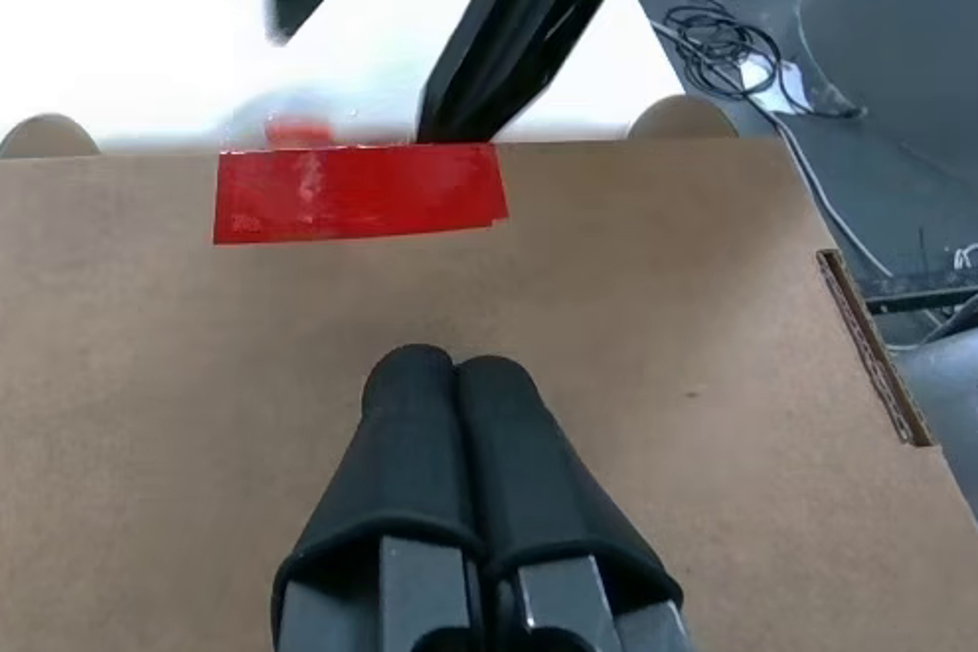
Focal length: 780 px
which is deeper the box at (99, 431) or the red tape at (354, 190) The red tape.
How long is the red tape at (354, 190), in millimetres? 51 millimetres.
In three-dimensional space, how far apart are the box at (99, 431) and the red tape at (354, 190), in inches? 2.4 inches.
